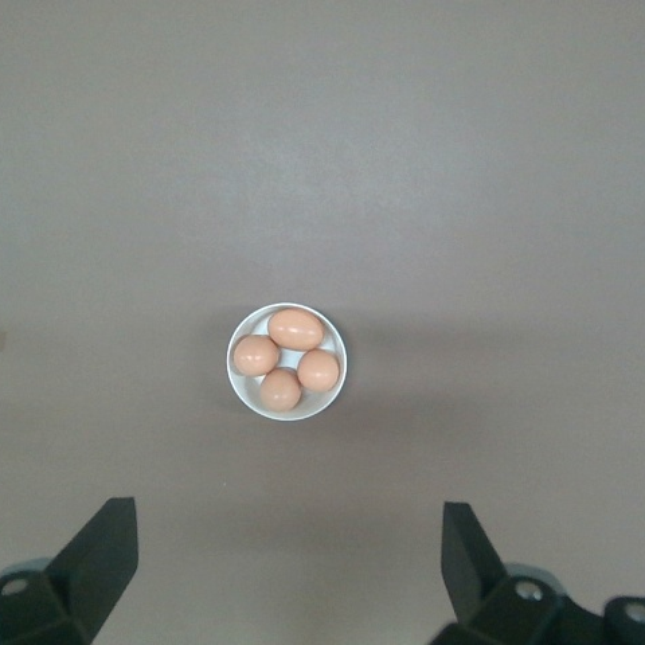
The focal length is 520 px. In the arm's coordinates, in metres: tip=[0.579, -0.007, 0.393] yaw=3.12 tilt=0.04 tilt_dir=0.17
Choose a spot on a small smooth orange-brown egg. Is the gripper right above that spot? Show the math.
Small smooth orange-brown egg: at (317, 366)
Spot straight below the gripper: (328, 337)
Gap right in the image ≈ -0.010 m
Gap up in the image ≈ -0.024 m
Image right, in the arm's axes = (cos(yaw), sin(yaw)) = (cos(3.12), sin(3.12)) = (-1.000, 0.022)
Image up, in the arm's axes = (-sin(yaw), cos(yaw)) = (-0.022, -1.000)
Move = gap right · image right + gap up · image up = -0.010 · (-1.000, 0.022) + (-0.024) · (-0.022, -1.000) = (0.011, 0.024) m
Goal = tip + move = (0.579, -0.007) + (0.011, 0.024) = (0.590, 0.017) m
Length of the move = √(0.011² + 0.024²) = 0.026 m
Lined up (within 0.02 m)? 0.026 ≥ 0.02, so no
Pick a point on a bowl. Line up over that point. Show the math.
Bowl: at (315, 402)
Spot straight below the gripper: (328, 337)
Gap right in the image ≈ -0.015 m
Gap up in the image ≈ -0.063 m
Image right, in the arm's axes = (cos(yaw), sin(yaw)) = (cos(3.12), sin(3.12)) = (-1.000, 0.022)
Image up, in the arm's axes = (-sin(yaw), cos(yaw)) = (-0.022, -1.000)
Move = gap right · image right + gap up · image up = -0.015 · (-1.000, 0.022) + (-0.063) · (-0.022, -1.000) = (0.016, 0.063) m
Goal = tip + move = (0.579, -0.007) + (0.016, 0.063) = (0.595, 0.056) m
Length of the move = √(0.016² + 0.063²) = 0.065 m
Already lined up (within 0.02 m)? 0.065 ≥ 0.02, so no
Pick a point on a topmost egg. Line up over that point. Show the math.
Topmost egg: at (296, 329)
Spot straight below the gripper: (328, 337)
Gap right in the image ≈ -0.031 m
Gap up in the image ≈ 0.012 m
Image right, in the arm's axes = (cos(yaw), sin(yaw)) = (cos(3.12), sin(3.12)) = (-1.000, 0.022)
Image up, in the arm's axes = (-sin(yaw), cos(yaw)) = (-0.022, -1.000)
Move = gap right · image right + gap up · image up = -0.031 · (-1.000, 0.022) + 0.012 · (-0.022, -1.000) = (0.031, -0.013) m
Goal = tip + move = (0.579, -0.007) + (0.031, -0.013) = (0.610, -0.020) m
Length of the move = √(0.031² + (-0.013)²) = 0.034 m
Already lined up (within 0.02 m)? 0.034 ≥ 0.02, so no
